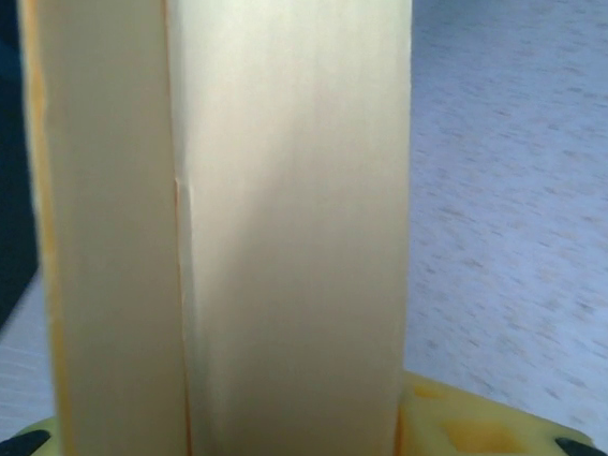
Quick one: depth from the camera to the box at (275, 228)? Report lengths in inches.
2.3in
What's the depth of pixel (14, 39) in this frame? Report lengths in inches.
19.4in
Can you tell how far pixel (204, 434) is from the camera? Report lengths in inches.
2.4in
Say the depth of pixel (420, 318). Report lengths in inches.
9.8in
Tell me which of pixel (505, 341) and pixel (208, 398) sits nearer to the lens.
pixel (208, 398)
